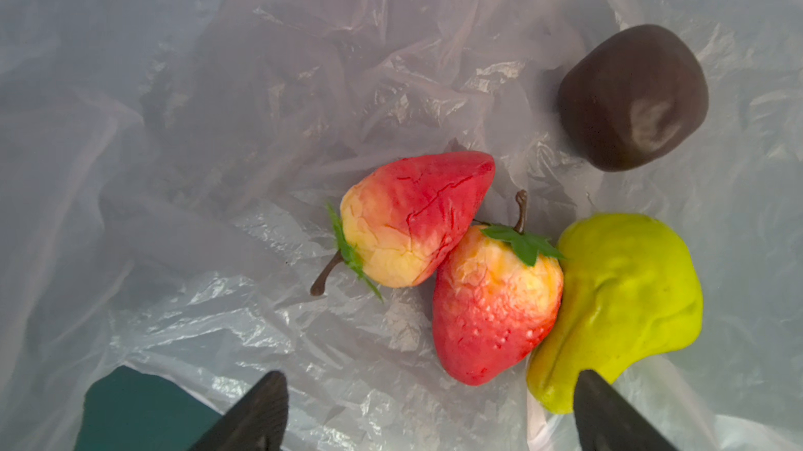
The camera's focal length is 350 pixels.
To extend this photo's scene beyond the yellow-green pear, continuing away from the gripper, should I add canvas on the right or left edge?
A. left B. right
B
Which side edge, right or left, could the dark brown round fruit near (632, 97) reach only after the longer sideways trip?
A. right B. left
B
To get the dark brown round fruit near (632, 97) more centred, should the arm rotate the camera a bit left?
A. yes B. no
B
